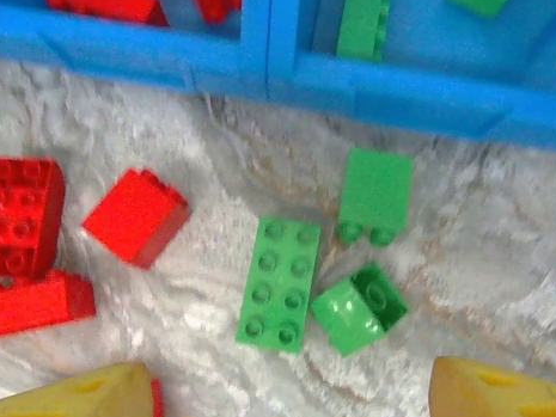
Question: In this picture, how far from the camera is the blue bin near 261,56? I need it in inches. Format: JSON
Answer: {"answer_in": 8.3}

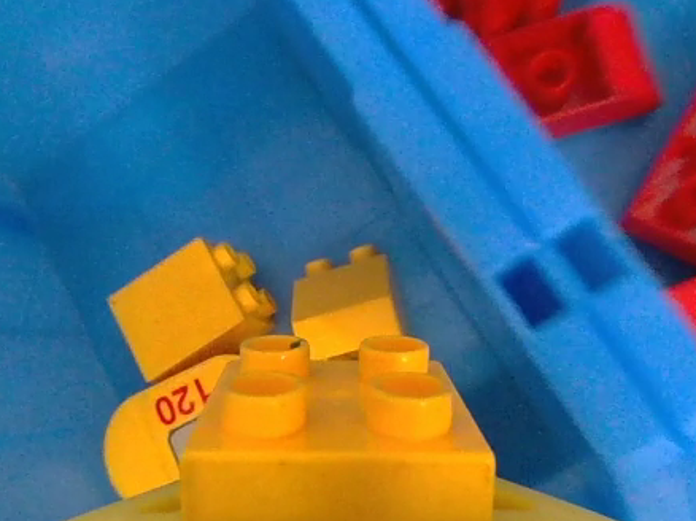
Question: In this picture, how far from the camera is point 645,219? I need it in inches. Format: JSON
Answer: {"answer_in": 7.1}

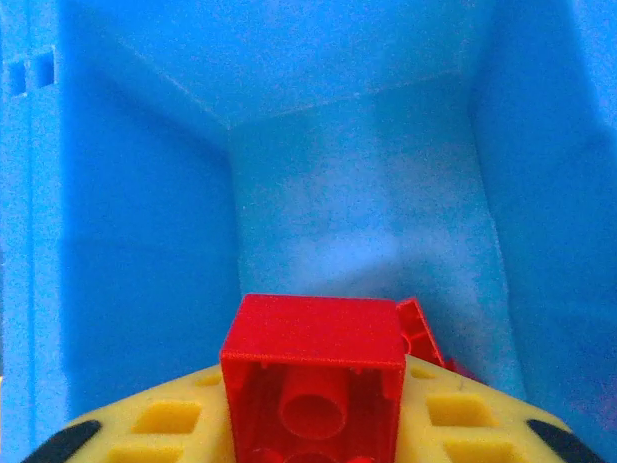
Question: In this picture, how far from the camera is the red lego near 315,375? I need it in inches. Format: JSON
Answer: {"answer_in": 2.6}

